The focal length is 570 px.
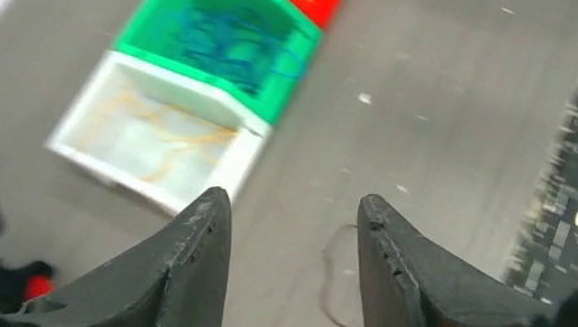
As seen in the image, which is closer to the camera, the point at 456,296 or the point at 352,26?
the point at 456,296

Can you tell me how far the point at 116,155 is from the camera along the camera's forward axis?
2.047ft

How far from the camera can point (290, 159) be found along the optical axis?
0.583 m

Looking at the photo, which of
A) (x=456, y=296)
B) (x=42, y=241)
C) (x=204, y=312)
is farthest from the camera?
(x=42, y=241)

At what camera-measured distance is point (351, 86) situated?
1.973 ft

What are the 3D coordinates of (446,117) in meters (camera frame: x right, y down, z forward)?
(0.160, -0.046, 0.566)

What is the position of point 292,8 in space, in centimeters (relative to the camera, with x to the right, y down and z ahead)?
(0.4, -16.1, 57.7)

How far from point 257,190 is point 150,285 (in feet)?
1.621

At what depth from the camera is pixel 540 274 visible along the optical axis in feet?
1.619

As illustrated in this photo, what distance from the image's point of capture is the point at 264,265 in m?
0.547

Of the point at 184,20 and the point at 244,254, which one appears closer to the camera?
the point at 244,254

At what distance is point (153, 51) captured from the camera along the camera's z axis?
61.6 centimetres

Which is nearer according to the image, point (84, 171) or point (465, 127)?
point (465, 127)

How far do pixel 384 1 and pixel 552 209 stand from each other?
0.289 m

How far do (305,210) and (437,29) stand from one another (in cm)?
24.6

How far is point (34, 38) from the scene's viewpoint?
2.358 ft

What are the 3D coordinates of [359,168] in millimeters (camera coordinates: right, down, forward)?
(71, 5, 564)

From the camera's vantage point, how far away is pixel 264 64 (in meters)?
0.622

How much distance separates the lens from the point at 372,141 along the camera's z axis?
57.3 centimetres

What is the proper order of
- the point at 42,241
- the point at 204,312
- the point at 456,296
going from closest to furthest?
the point at 456,296
the point at 204,312
the point at 42,241

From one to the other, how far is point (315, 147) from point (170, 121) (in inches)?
6.55

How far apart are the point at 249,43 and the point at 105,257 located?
0.910ft

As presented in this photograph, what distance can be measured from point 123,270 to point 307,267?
17.98 inches
